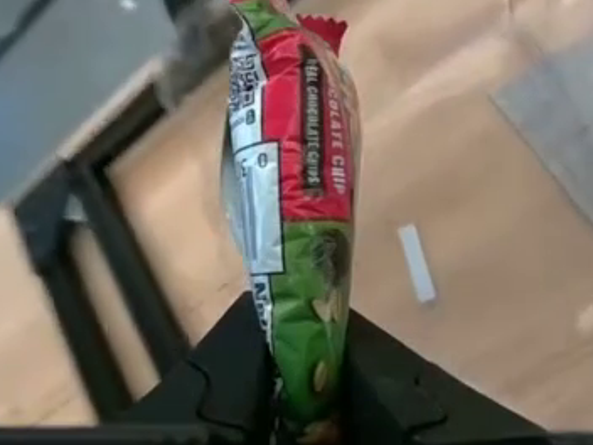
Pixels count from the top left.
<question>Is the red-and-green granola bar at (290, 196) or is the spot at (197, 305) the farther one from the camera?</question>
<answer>Looks like the spot at (197, 305).</answer>
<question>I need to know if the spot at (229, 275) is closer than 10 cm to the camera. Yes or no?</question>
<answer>No</answer>
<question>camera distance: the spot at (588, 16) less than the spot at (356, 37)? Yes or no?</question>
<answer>Yes</answer>
